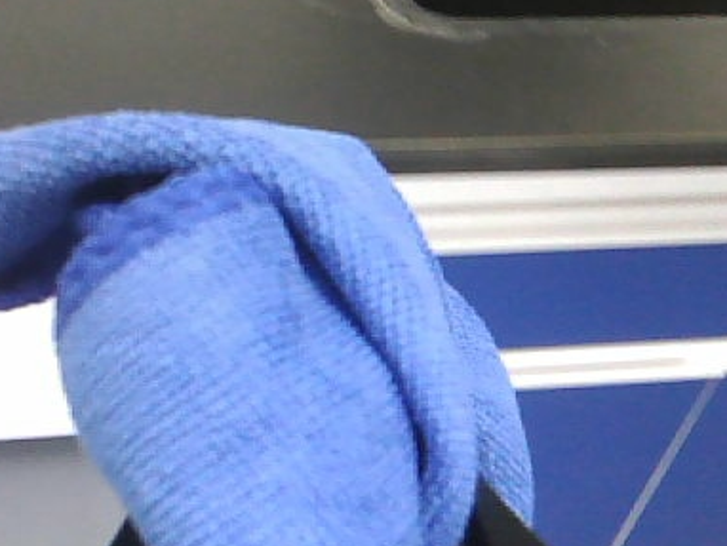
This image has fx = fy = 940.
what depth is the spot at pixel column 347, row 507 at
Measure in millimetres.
86 mm.
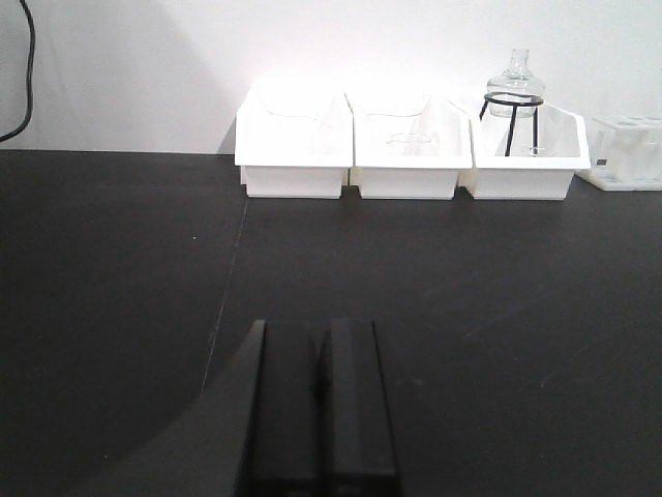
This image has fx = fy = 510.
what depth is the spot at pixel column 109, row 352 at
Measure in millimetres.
389 mm.
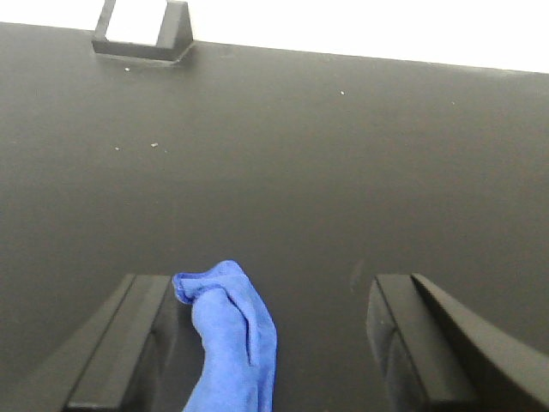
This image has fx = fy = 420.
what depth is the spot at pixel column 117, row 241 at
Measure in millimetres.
432 mm.
